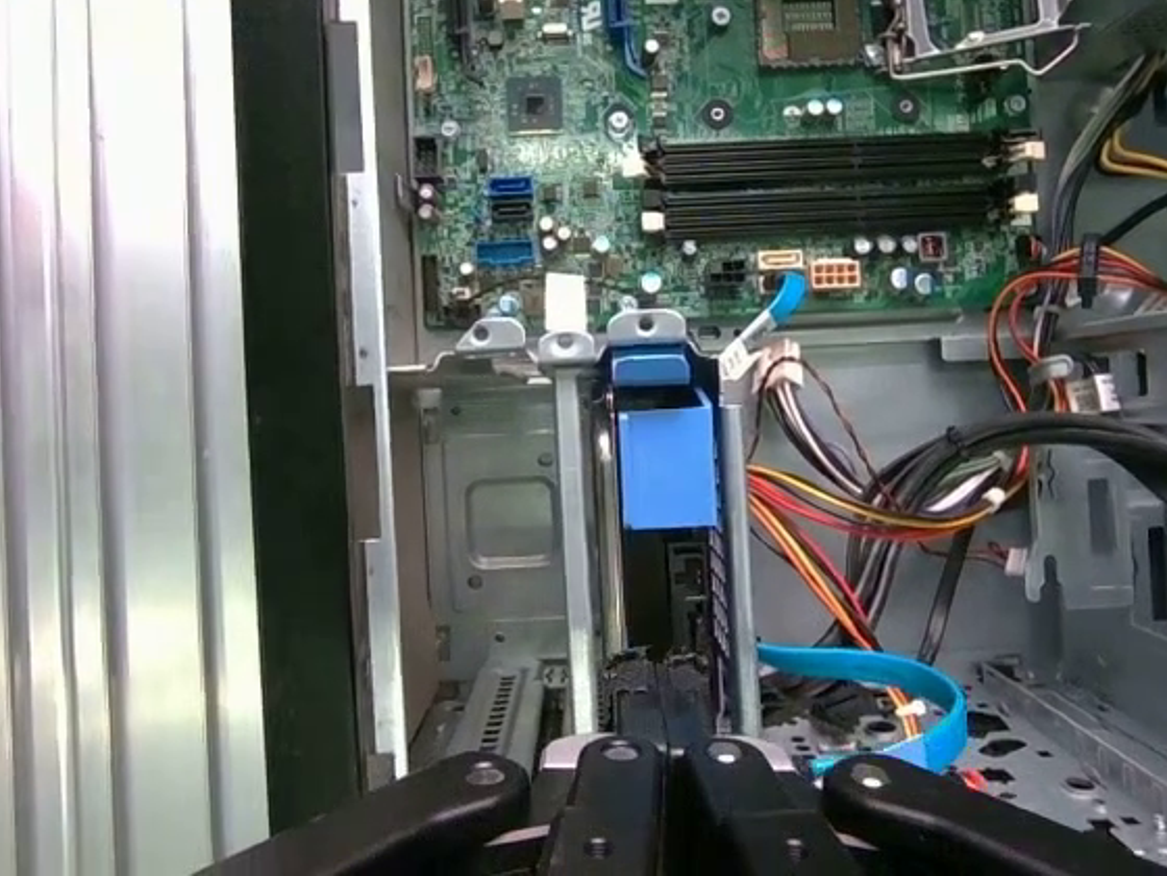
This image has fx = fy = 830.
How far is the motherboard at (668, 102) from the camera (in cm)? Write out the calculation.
Real span ~ 24.8 cm
Edges: (413, 102), (1028, 102)
Span in pixels = 1028 - 413 = 615 px
Depth = focal length * real span / span in pixels = 830 * 24.8 / 615 = 33.5 cm
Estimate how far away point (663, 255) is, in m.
0.330
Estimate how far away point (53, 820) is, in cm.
33.9
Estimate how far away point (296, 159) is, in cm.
16.9
